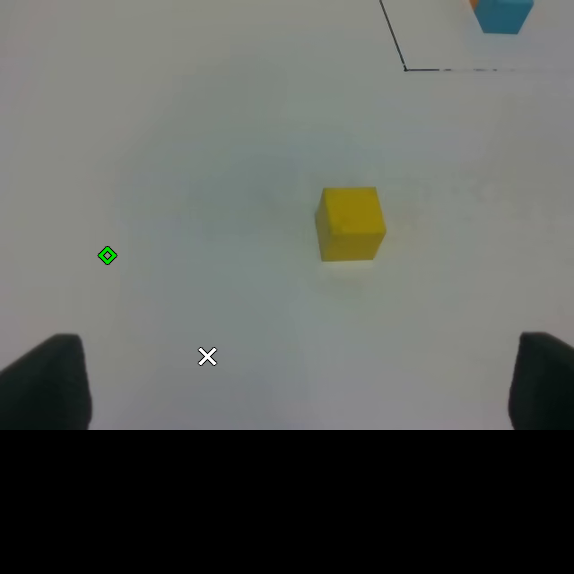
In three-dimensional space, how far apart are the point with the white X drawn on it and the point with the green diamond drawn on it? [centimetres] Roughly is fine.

10 cm

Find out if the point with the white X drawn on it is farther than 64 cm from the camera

no

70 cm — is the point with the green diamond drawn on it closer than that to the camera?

yes

